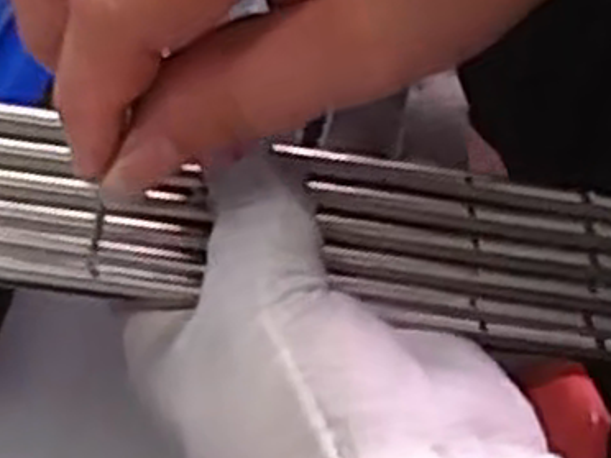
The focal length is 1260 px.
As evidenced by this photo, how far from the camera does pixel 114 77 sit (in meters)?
0.240

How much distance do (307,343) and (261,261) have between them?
23 millimetres

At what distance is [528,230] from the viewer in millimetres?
329

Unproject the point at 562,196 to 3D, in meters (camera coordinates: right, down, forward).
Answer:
(0.066, -0.008, 0.333)

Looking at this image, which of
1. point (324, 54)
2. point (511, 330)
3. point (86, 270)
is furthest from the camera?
point (511, 330)

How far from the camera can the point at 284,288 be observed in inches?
10.44

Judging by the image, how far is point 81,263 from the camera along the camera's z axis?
285 millimetres

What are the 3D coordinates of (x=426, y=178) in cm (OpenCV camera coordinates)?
(3.0, -1.3, 32.3)

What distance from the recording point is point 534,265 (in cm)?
32.9

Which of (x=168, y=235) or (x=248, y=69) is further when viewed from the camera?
(x=168, y=235)

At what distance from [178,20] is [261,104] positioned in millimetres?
29

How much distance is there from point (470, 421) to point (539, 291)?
0.242 feet

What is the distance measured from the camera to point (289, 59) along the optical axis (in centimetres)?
24.8

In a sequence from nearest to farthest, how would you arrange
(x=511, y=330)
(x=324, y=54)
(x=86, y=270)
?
(x=324, y=54) < (x=86, y=270) < (x=511, y=330)

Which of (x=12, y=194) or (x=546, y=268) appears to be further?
(x=546, y=268)

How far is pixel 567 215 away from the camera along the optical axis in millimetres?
332

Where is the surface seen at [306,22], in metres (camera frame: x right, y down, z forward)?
(0.000, -0.040, 0.245)

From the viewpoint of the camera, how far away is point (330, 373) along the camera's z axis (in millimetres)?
254

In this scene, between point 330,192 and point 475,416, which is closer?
point 475,416

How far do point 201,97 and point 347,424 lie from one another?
0.071 meters

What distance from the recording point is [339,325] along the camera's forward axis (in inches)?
10.33

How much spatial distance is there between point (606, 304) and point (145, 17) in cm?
15.7

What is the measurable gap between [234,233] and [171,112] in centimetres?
3.6
